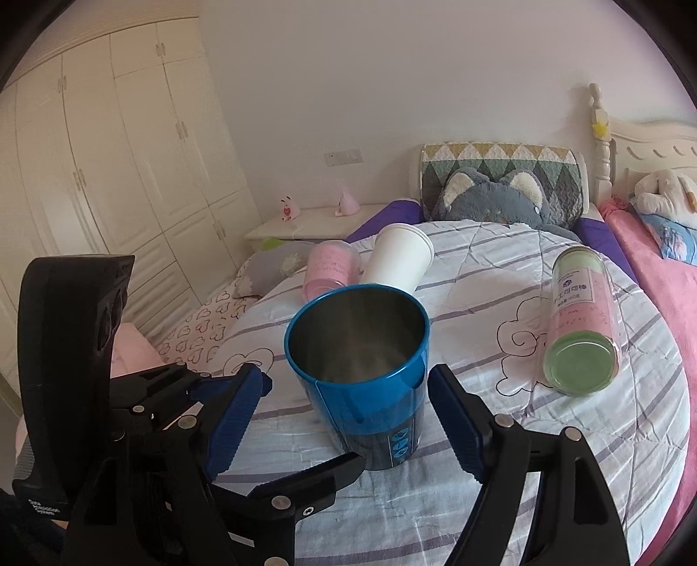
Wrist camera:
What is the depth value of the point at x=450, y=335?
[A] 0.234 meters
[B] 0.807 meters
[C] 0.434 meters
[D] 0.126 meters
Answer: A
In this picture, how far from the camera is the point at x=186, y=278?
[A] 0.752 meters
[B] 1.624 meters
Answer: B
Can you estimate how far the point at x=450, y=335 is from the point at x=258, y=270?
[A] 1.150 meters
[B] 1.616 meters
Answer: A
What's the camera depth reading for the point at x=258, y=270?
[A] 1.252 meters
[B] 4.098 meters
[C] 7.415 meters
[D] 2.265 meters
Answer: A
I'm trying to tell which is farther from the camera, the point at x=384, y=498 or the point at x=366, y=113.
[A] the point at x=384, y=498
[B] the point at x=366, y=113
Answer: B
In three-dimensional space, how far apart are the point at x=366, y=113 and the point at x=186, y=278?
[A] 2.848 meters
[B] 1.516 meters
Answer: B
